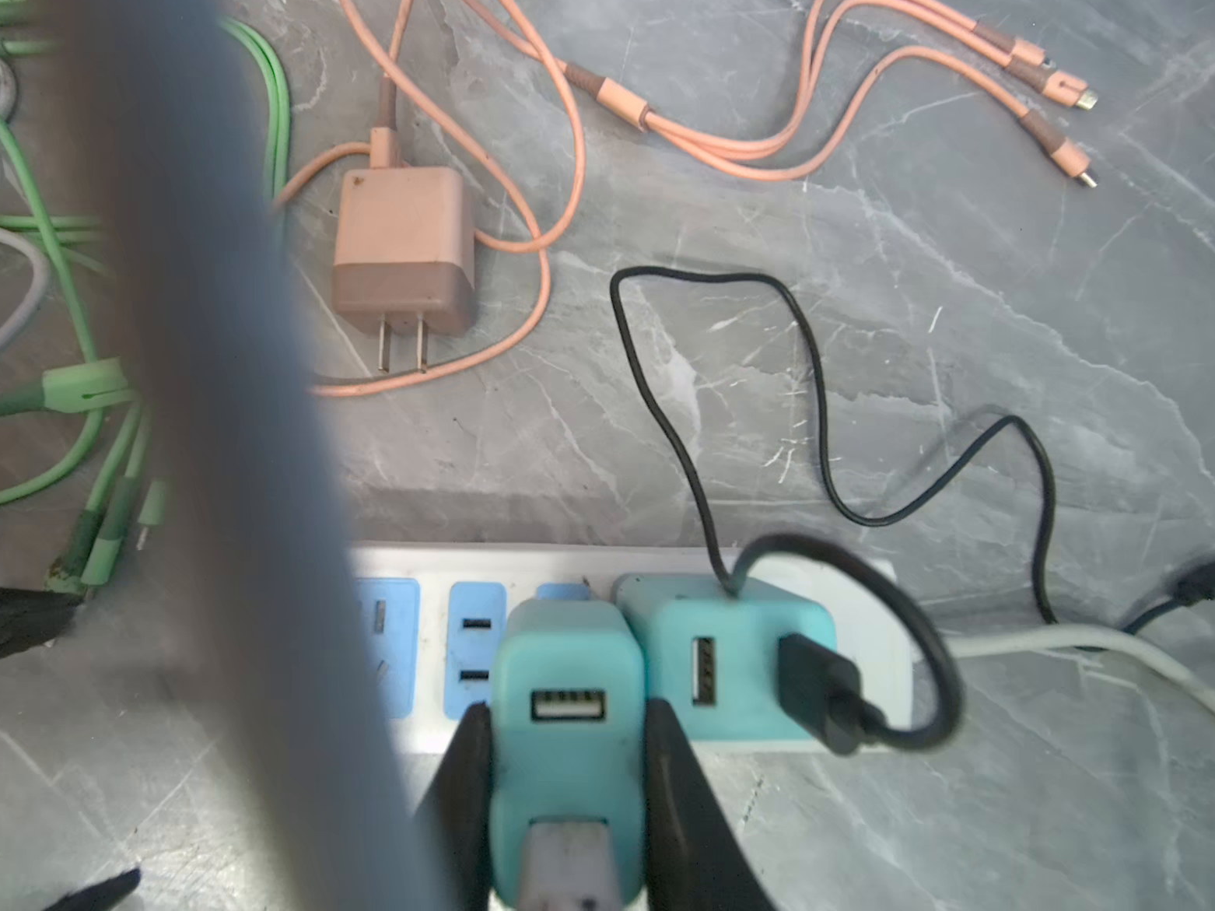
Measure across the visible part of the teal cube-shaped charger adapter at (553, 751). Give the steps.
Actual span ≈ 2.4 cm
Endpoints: (492, 751), (642, 753)
Span in pixels = √((642 − 492)² + (753 − 751)²) = 150 px
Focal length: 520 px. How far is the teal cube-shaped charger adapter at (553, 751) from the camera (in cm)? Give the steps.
Depth = focal length × actual span / span in pixels = 520 × 2.4 / 150 = 8.3 cm
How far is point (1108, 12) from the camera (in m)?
0.240
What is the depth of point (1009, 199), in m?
0.219
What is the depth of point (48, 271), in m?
0.184
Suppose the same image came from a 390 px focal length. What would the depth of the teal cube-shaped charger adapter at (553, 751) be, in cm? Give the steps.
Depth = focal length × actual span / span in pixels = 390 × 2.4 / 150 = 6.2 cm
